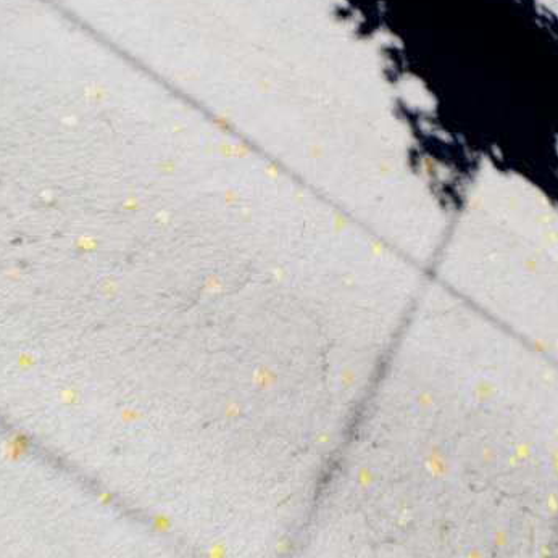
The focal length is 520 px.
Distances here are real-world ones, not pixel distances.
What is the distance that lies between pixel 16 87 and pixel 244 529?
3.54 m

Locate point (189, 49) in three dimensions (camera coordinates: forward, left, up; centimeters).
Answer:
(450, 80, 207)

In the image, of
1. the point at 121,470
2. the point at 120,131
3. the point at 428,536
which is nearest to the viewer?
the point at 121,470

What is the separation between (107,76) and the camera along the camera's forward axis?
13.7 feet

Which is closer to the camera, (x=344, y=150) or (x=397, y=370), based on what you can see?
(x=397, y=370)

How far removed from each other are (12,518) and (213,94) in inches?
132

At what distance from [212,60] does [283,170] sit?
1.23 m

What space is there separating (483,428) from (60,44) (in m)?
4.61

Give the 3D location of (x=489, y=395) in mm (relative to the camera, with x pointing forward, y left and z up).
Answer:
(4282, -1747, -948)

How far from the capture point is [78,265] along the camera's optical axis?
363cm

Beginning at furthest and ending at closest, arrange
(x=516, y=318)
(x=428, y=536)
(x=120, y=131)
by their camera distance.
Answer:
(x=516, y=318) > (x=120, y=131) > (x=428, y=536)

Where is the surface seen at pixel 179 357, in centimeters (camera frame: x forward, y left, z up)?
(364, 67, -52)

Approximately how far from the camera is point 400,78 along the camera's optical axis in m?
5.20

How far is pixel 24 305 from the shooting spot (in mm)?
3449

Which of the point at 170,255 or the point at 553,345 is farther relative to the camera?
the point at 553,345

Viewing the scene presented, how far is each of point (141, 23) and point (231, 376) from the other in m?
3.15

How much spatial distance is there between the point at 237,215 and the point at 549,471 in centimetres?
325

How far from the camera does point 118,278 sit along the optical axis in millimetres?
3680

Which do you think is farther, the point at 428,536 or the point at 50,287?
the point at 428,536

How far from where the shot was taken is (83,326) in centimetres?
351

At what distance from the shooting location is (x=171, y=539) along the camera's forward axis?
3291 mm

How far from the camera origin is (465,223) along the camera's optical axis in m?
4.82

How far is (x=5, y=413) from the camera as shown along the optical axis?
3.24 metres
